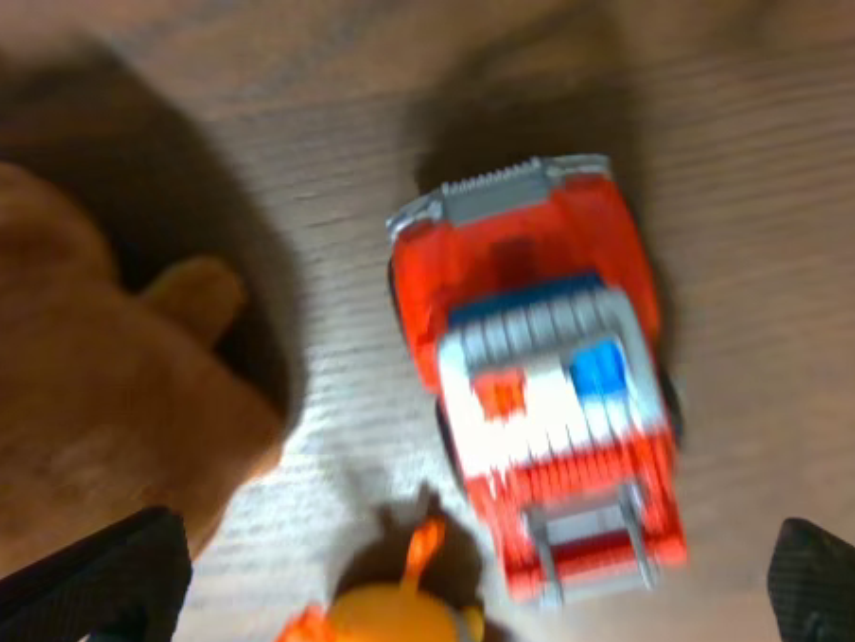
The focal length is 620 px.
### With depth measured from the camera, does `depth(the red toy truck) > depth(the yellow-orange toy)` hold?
no

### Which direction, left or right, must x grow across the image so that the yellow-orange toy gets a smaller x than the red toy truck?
right

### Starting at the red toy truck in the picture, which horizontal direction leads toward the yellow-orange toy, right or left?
left

